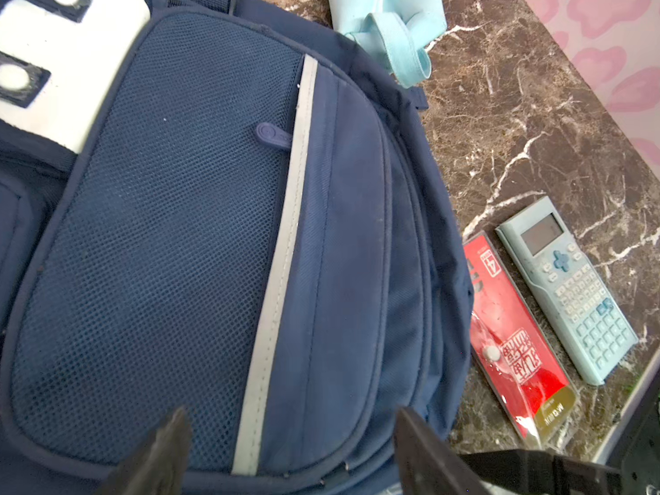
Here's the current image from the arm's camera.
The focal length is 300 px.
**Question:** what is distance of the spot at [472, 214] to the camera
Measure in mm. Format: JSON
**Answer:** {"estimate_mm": 333}

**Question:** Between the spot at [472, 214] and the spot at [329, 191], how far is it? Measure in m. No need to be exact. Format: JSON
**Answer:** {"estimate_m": 0.23}

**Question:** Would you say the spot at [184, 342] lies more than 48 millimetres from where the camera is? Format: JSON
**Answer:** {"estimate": true}

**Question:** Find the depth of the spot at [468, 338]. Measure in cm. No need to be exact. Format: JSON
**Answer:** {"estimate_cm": 17}

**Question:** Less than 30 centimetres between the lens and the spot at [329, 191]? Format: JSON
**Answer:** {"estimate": true}

